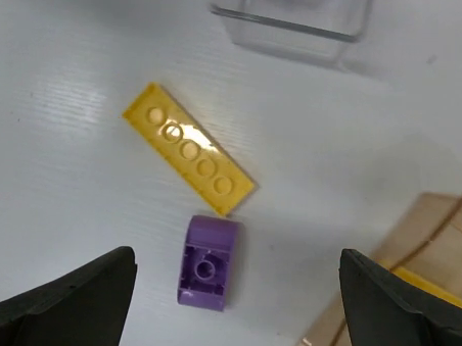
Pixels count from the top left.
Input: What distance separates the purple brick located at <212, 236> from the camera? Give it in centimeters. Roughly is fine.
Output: About 26 centimeters.
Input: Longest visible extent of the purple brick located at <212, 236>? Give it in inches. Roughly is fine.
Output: About 2 inches.
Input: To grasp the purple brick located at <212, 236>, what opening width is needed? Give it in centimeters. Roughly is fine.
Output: About 3 centimeters.
